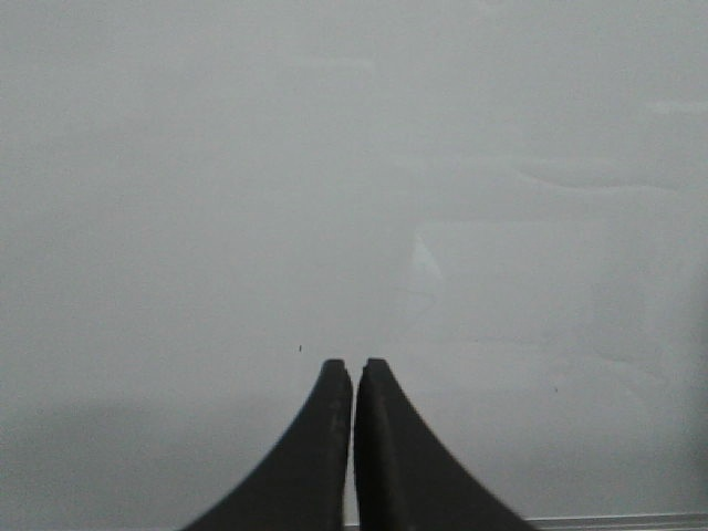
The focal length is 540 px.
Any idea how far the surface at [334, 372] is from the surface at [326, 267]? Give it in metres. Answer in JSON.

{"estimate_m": 0.106}

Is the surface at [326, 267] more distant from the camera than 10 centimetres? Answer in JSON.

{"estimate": true}

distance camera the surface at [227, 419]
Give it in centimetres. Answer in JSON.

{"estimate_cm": 21.3}

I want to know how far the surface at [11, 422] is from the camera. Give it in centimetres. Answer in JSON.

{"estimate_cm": 20.7}

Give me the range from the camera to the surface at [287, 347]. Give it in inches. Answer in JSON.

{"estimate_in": 8.3}

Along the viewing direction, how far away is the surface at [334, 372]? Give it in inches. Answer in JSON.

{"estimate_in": 4.2}

